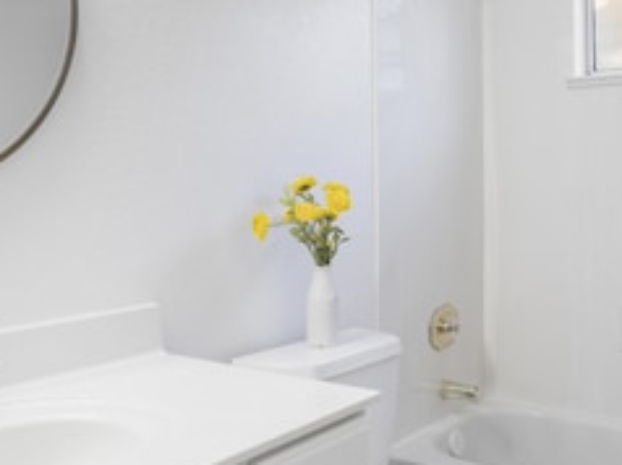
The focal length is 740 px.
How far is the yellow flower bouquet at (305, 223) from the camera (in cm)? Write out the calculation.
Endpoints: (253, 214), (348, 213)
Physical size ≈ 23.0 cm
Apparent size = sqrt((348 - 253)^2 + (214 - 213)^2) = 95 px
Depth = focal length * physical size / apparent size = 740 * 23.0 / 95 = 179.2 cm
